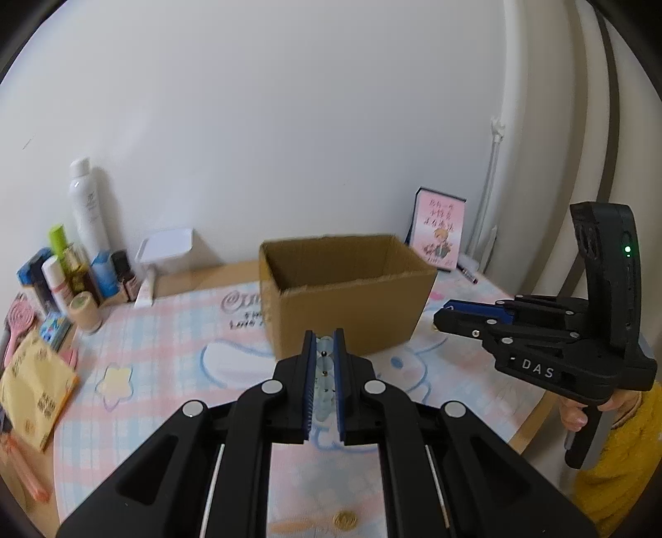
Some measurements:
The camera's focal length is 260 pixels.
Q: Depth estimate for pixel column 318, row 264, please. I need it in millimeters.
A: approximately 312 mm
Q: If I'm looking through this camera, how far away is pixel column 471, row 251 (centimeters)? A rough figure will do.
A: approximately 73 cm
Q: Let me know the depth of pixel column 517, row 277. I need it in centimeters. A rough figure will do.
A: approximately 58 cm
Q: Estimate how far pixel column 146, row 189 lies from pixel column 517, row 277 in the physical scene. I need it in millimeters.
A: approximately 893 mm
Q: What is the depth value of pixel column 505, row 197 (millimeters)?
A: approximately 566 mm
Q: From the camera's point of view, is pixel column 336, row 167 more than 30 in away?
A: no
